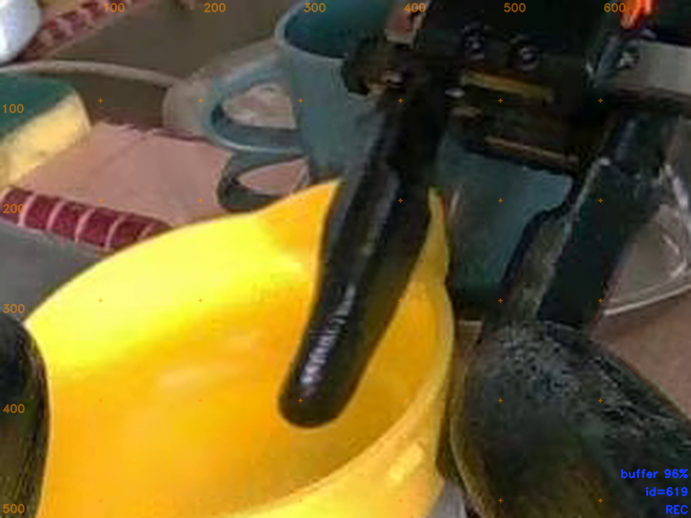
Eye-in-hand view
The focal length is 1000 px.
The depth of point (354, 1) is 12.7 inches.
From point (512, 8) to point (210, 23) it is 23.6 inches.
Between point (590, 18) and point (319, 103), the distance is 4.4 inches.
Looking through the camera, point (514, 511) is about 3.7 inches away.
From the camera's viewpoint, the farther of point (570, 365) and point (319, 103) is point (319, 103).
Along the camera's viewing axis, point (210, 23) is 30.0 inches out.
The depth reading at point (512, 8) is 7.6 inches.
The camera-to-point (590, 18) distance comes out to 7.4 inches.
